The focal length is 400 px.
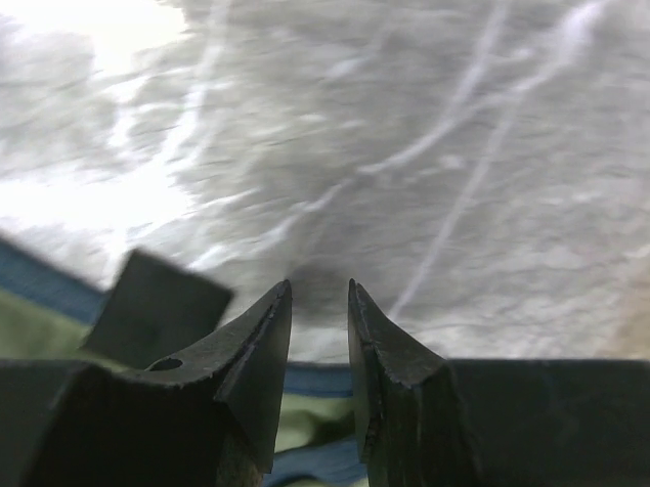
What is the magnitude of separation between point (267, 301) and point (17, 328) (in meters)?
0.091

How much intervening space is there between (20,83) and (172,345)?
0.095 m

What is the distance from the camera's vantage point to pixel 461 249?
0.156 m

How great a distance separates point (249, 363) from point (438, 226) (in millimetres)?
95

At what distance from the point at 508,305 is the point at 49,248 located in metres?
0.176

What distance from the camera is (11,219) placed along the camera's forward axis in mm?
126

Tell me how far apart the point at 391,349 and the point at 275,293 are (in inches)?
2.24

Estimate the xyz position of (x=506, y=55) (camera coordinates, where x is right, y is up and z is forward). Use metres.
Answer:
(0.058, 0.060, 0.127)

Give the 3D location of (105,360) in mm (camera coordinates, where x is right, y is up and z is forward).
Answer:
(-80, -43, 147)

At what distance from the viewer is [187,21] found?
4.35 inches

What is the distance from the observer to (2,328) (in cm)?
13.8

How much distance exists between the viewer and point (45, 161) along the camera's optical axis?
120 millimetres

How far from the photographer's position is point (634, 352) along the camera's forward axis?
0.199 metres

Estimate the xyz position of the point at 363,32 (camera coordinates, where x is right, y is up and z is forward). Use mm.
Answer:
(12, 63, 118)

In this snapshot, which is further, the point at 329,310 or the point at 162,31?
the point at 329,310

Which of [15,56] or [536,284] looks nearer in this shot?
[15,56]

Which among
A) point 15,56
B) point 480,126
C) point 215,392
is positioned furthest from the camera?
point 480,126

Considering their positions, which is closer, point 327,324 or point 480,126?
point 480,126

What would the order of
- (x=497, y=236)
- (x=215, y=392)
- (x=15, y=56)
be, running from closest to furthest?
(x=215, y=392)
(x=15, y=56)
(x=497, y=236)

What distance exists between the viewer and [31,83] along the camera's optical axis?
11.1 cm

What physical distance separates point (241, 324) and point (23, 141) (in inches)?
3.32

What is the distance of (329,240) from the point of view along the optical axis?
5.74 inches

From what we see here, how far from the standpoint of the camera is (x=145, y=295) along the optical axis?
14.3cm
